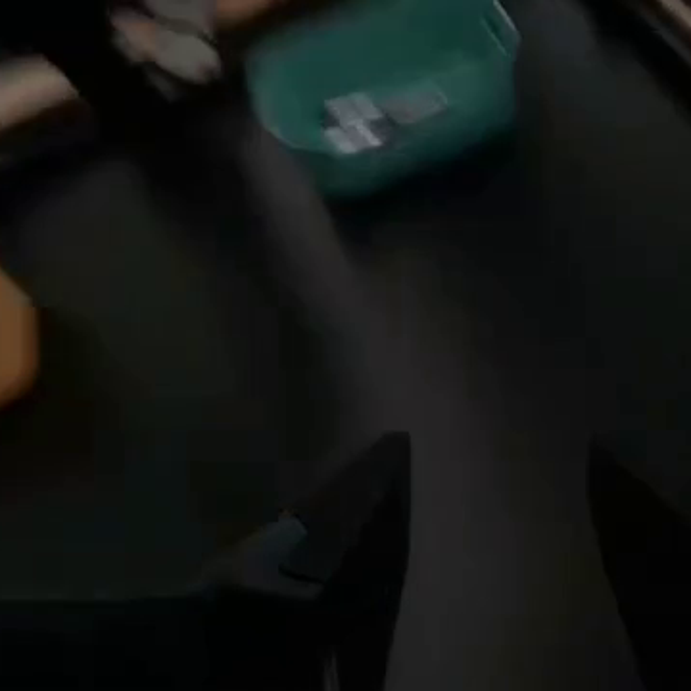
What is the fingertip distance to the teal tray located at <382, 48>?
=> 38.9 cm
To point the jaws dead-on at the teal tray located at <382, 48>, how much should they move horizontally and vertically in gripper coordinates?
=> 4.8 cm left, 9.9 cm up
